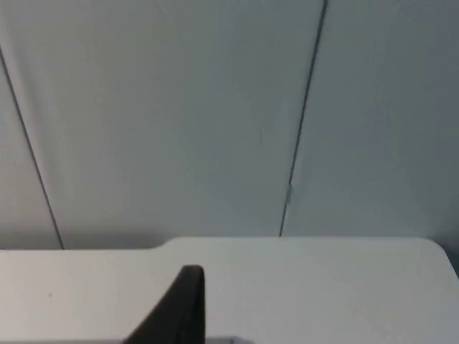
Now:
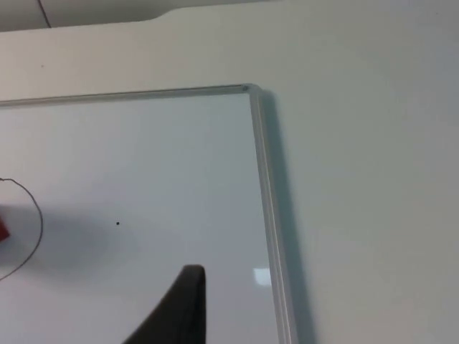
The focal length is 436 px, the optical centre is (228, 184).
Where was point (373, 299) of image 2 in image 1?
out of view
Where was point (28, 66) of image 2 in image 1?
[39, 296]
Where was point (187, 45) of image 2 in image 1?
hidden
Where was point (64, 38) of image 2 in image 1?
[75, 264]
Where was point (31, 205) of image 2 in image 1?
out of view
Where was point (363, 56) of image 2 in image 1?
[340, 315]
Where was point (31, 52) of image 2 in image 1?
[43, 279]
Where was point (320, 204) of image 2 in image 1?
out of view
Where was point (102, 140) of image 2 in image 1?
out of view
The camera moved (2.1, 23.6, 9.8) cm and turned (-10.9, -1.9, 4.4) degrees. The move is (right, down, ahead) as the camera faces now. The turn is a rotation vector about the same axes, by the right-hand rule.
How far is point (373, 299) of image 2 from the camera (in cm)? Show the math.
Same point in image 1: out of view, so can't triangulate
Depth ≈ 38.8 cm
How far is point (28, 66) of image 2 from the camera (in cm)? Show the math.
Same point in image 1: (39, 296)
Lens distortion: small
With the camera's turn undone = (39, 296) rotated by (10.9, 1.9, -4.4) degrees = (67, 223)
Parallax in y = 223 − 66 = 157 px
Pixels from centre = 223 − 184 = 39 px
Depth = (focal length × move down − pixels from centre × move ahead) / parallax = (436 × 23.6 − 39 × 9.8) / 157 = (10289.6 − 382.2) / 157 = 9907.4 / 157 = 63.1 cm
